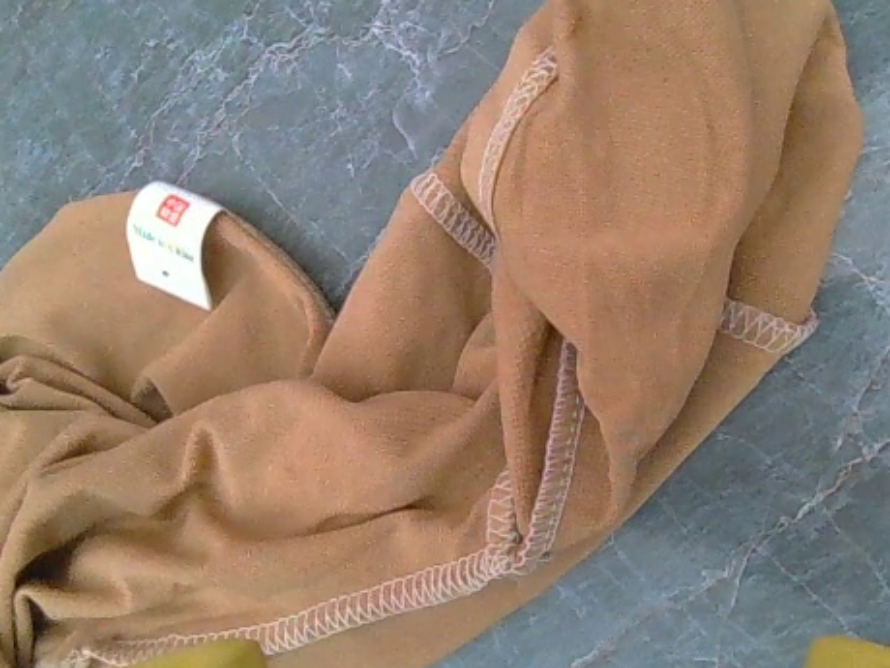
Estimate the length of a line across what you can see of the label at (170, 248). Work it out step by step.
Physical size: about 3.0 cm
Edges: (165, 292), (178, 188)
Size in pixels = sqrt((178 - 165)^2 + (292 - 188)^2) = 105 px
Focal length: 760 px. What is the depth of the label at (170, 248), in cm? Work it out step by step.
Distance from the camera = focal length * physical size / size in pixels = 760 * 3.0 / 105 = 21.7 cm
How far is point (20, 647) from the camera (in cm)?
19.0
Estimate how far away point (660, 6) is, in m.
0.135
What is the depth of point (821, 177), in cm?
15.4
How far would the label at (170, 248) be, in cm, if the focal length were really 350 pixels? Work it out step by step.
Distance from the camera = focal length * physical size / size in pixels = 350 * 3.0 / 105 = 10.0 cm
